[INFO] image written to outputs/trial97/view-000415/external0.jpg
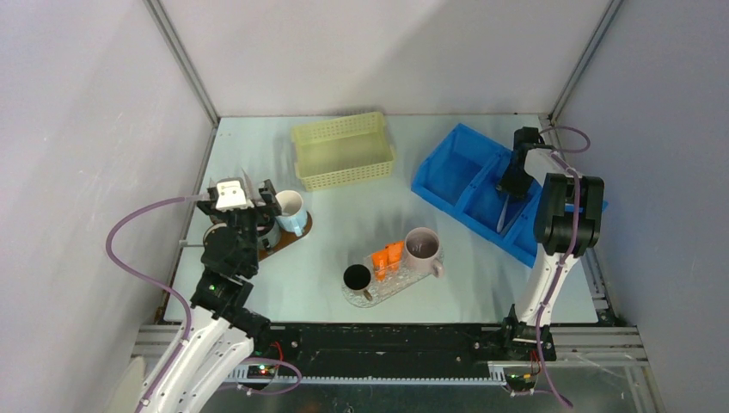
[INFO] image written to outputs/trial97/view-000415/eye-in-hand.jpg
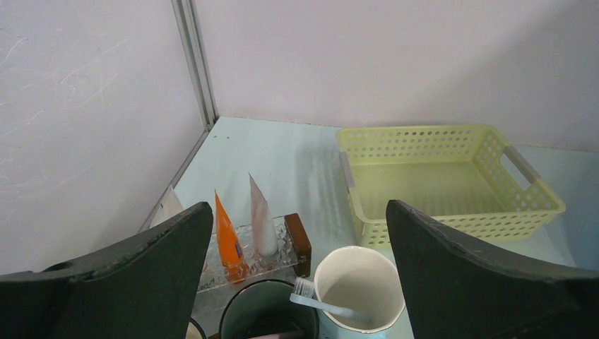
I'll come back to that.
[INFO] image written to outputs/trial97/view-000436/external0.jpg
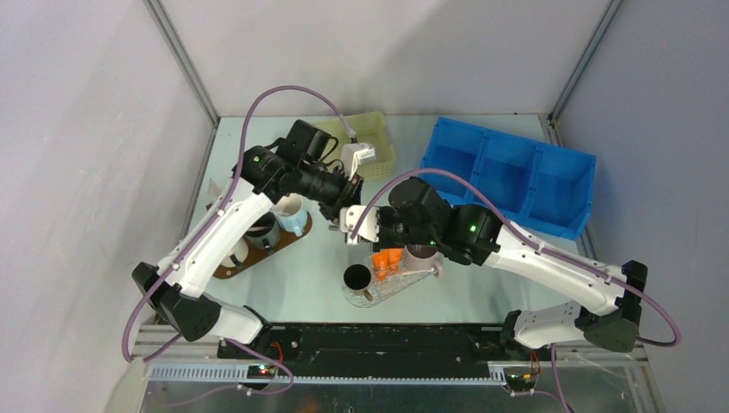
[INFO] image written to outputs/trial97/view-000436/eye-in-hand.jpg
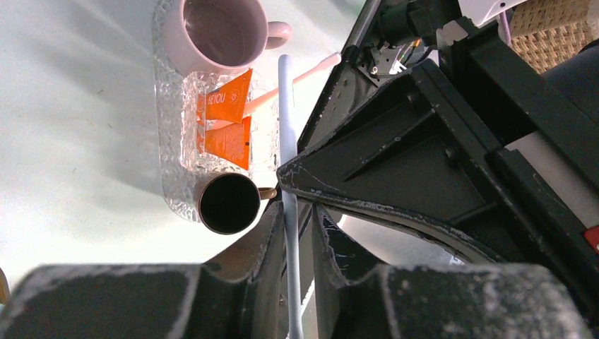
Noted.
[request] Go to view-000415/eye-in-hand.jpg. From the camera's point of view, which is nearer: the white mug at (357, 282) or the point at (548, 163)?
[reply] white mug at (357, 282)
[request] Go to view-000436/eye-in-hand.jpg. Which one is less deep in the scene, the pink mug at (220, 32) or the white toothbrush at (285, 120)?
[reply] white toothbrush
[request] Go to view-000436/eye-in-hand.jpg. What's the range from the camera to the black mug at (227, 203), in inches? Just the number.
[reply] 14.7
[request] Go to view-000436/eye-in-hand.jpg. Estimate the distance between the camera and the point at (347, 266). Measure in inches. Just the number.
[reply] 2.8
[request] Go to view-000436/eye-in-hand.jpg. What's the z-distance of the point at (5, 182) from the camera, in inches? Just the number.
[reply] 11.8
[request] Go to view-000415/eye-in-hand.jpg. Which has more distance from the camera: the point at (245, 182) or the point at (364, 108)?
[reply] point at (364, 108)
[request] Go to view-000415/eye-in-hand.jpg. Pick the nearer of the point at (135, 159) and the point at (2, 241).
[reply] point at (2, 241)
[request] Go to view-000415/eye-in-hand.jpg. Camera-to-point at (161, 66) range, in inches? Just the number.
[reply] 21.9
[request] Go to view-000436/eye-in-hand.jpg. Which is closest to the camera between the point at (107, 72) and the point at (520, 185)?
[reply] point at (520, 185)
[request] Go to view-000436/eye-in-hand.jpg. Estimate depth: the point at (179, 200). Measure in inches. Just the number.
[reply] 15.1
